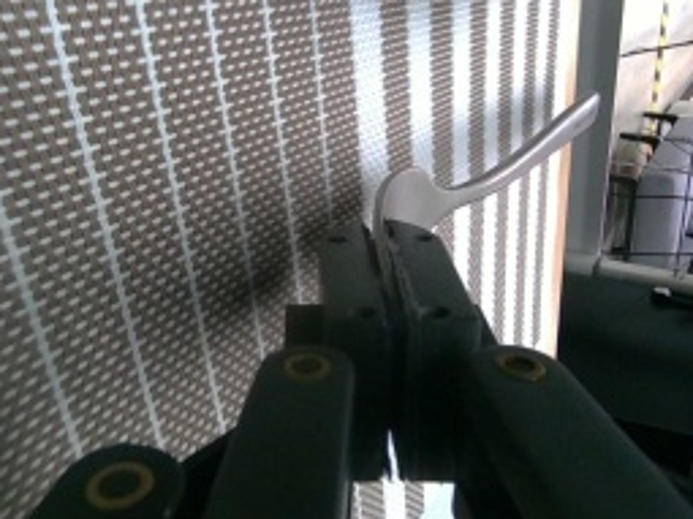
> Pixel (224,50) closer than pixel (656,36)?
a. No
b. Yes
b.
> At what distance from the camera does pixel (311,115) appear?
a. 11.0cm
b. 16.5cm
c. 7.4cm
a.
> Is it pixel (490,118) or pixel (150,33) that's farther from the camera?
a. pixel (490,118)
b. pixel (150,33)
a.
> What's the distance to pixel (213,4) from the camera position?
a. 5.0cm
b. 8.6cm
b.
> If I'm looking through this camera, how far away is pixel (44,248)?
a. 7.2cm
b. 3.7cm
a.
